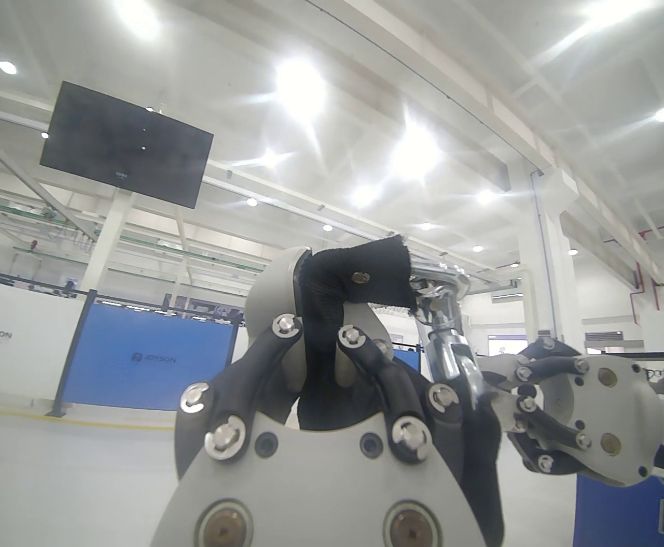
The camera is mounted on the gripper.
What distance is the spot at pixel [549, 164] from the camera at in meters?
about 5.95 m
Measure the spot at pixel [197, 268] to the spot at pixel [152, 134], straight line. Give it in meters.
about 6.14 m
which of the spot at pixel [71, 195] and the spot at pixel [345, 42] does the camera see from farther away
the spot at pixel [71, 195]
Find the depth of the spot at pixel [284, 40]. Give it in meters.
about 4.50 m
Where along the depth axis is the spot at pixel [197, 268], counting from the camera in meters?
about 8.21 m
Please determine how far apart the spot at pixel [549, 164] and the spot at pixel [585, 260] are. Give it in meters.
about 5.17 m
